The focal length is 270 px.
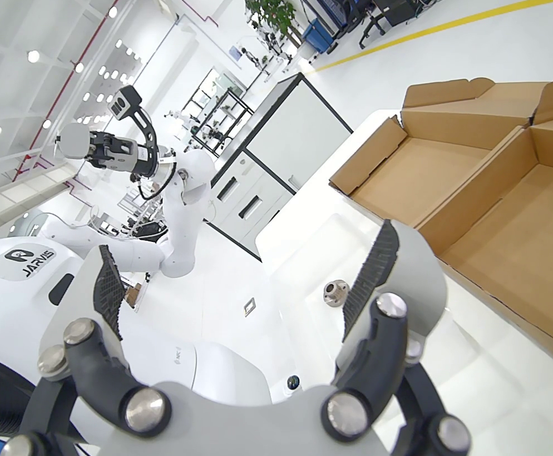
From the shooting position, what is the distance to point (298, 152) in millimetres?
1151

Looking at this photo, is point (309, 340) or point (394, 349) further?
point (309, 340)

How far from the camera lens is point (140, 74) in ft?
17.177

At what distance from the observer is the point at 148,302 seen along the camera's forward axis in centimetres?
402.6

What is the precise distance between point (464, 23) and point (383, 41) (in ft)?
4.456

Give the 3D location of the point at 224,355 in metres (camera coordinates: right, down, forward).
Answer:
(-0.111, 0.264, 0.536)

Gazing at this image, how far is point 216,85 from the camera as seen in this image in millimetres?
5288

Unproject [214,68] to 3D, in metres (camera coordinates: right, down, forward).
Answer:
(-1.325, -3.317, 5.408)

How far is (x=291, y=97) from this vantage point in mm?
1054

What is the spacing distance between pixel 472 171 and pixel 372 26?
445.0 cm

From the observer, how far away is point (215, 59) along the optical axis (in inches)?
211.61

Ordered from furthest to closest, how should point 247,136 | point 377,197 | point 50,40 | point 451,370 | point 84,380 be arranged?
point 50,40 > point 247,136 > point 377,197 > point 451,370 > point 84,380

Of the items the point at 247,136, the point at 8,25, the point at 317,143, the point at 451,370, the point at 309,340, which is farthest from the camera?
the point at 8,25

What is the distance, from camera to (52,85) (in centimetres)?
457.6

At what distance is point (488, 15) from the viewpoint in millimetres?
1957

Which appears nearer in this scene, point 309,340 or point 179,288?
point 309,340

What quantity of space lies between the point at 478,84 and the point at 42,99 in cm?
669.7

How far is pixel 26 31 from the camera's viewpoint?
3416mm

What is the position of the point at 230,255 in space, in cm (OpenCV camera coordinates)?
(-56.5, 32.3, 302.5)

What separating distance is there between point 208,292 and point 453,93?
2694 millimetres

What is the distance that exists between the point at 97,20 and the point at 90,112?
1745 millimetres

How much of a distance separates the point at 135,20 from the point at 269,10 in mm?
3242

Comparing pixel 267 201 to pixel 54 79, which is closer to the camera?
pixel 267 201
